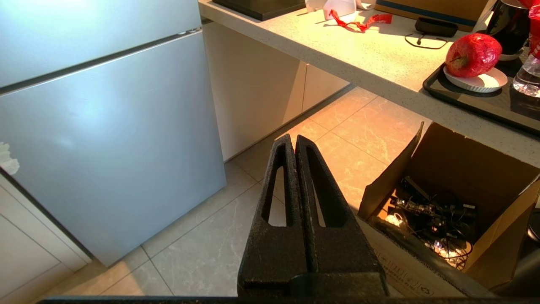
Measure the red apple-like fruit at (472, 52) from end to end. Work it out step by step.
Actual size: about 7.2 cm
Edges: (466, 35), (480, 74)
Apparent size = sqrt((480 - 466)^2 + (74 - 35)^2) = 41 px
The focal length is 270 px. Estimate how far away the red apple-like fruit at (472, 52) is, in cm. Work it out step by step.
Distance from the camera = focal length * actual size / apparent size = 270 * 7.2 / 41 = 47.4 cm
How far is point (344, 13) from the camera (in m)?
0.740
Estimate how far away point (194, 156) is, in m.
1.057
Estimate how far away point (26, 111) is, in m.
0.611
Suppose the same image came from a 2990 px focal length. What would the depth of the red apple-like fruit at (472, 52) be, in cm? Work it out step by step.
Distance from the camera = focal length * actual size / apparent size = 2990 * 7.2 / 41 = 525.1 cm
